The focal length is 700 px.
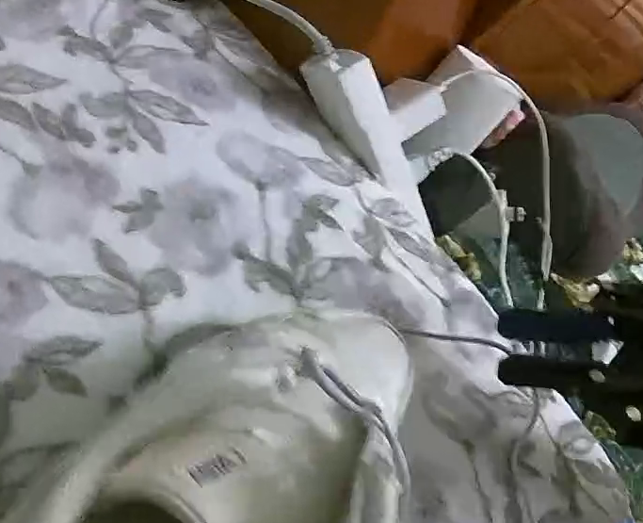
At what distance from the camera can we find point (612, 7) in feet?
2.454

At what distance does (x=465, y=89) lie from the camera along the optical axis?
1.834 ft

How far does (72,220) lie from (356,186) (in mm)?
217

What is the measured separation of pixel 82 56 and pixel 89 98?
42 mm

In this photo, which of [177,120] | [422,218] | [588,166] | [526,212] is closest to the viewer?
[177,120]

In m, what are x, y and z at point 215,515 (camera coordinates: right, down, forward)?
(-0.031, 0.071, 0.189)

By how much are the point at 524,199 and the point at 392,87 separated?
216 millimetres

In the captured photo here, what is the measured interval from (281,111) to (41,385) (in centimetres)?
28.9

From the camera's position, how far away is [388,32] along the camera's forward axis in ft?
1.666

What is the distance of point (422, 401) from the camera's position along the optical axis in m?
0.384

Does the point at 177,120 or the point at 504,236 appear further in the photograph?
the point at 504,236

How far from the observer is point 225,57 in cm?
50.7

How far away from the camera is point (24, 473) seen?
0.781 feet

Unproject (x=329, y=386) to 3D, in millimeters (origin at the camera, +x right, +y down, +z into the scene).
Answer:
(3, 45, 251)

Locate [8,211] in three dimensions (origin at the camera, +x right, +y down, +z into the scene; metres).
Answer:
(-0.147, -0.028, 0.310)

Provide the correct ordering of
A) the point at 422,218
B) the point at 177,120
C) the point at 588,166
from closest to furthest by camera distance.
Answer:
the point at 177,120, the point at 422,218, the point at 588,166

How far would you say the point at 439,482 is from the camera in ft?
1.146

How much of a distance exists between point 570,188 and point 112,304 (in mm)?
550

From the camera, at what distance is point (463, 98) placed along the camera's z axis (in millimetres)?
559

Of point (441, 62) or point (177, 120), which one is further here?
point (441, 62)

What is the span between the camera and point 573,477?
419mm

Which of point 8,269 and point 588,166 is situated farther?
point 588,166

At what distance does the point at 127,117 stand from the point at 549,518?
34.4 centimetres
